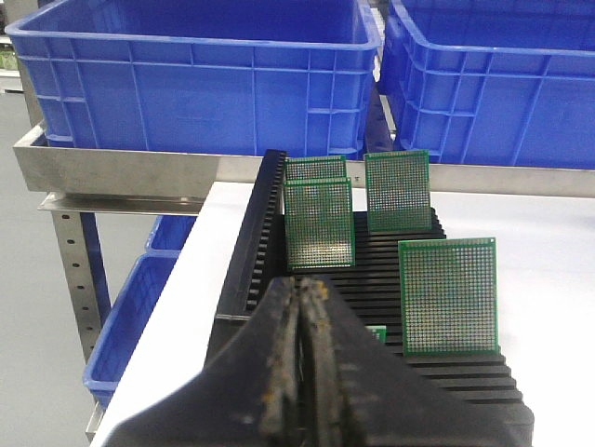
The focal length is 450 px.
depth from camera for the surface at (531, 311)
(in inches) The camera is 15 inches from the surface at (531, 311).
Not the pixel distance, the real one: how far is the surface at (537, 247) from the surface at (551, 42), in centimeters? Roughly 48 centimeters.
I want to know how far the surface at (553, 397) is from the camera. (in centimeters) Estimated at 31 centimeters.
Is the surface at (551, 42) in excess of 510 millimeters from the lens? Yes.
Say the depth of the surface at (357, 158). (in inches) About 24 inches.
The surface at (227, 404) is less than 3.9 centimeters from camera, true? No.
